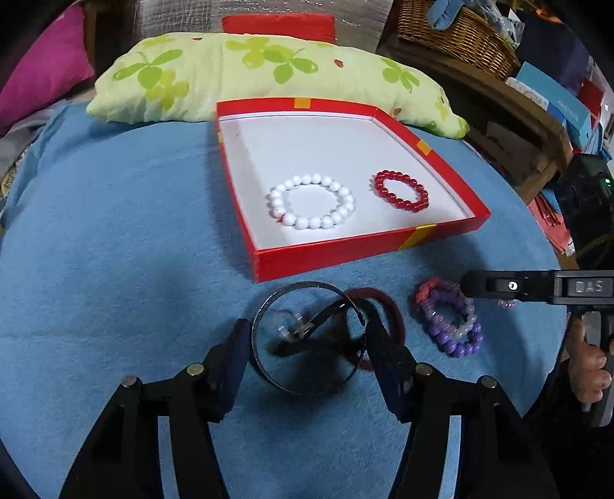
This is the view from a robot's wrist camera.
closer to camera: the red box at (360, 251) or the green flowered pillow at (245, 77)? the red box
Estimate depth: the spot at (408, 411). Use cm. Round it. 7 centimeters
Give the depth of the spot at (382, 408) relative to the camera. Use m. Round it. 0.11 meters
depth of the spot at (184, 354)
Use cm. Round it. 11 centimeters
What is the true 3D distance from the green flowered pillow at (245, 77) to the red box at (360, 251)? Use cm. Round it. 31 centimeters
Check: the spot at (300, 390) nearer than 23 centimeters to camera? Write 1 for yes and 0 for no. 1
